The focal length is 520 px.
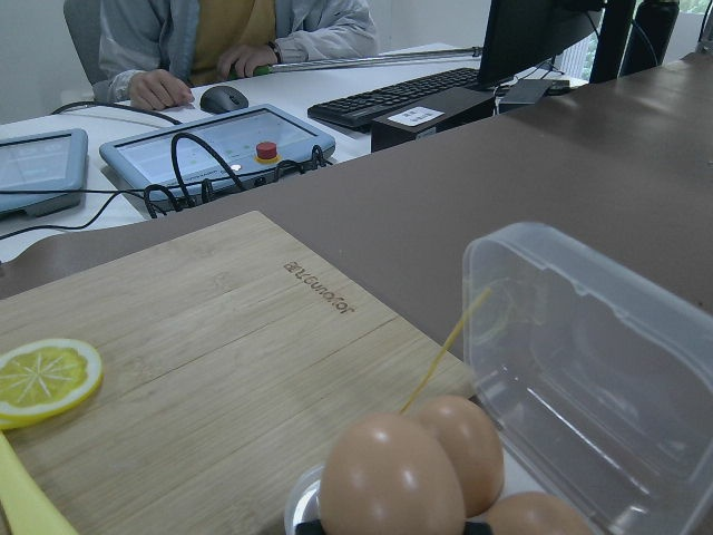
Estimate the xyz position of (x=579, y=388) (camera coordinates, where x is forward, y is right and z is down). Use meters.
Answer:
(0.206, 0.089, 0.047)

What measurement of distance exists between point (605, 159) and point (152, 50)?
106.3cm

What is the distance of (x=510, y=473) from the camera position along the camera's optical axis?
0.721 feet

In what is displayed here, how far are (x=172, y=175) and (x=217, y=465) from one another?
21.54 inches

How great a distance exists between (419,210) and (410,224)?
0.029 meters

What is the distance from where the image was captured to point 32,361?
280mm

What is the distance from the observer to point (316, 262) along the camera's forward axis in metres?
0.375

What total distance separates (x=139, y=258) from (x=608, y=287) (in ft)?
1.053

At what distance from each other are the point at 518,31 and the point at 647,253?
1.380ft

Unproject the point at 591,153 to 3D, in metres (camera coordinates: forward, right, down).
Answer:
(0.575, 0.260, -0.130)

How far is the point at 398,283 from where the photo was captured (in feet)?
1.235

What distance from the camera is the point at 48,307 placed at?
0.333 metres

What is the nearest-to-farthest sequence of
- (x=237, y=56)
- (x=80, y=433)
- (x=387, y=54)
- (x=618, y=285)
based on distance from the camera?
(x=618, y=285), (x=80, y=433), (x=237, y=56), (x=387, y=54)

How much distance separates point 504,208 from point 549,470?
294mm

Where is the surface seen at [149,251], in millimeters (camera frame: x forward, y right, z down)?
(387, -155, -14)

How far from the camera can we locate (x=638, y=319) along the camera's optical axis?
0.171m

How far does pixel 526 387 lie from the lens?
23.0 cm

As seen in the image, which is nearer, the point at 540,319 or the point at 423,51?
the point at 540,319

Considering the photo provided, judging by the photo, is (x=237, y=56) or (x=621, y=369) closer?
(x=621, y=369)

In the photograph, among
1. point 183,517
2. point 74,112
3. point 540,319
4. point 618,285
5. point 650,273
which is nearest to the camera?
point 618,285

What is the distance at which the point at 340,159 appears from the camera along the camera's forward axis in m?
0.802

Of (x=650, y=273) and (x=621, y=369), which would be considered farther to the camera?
(x=650, y=273)

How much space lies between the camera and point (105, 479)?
0.767ft
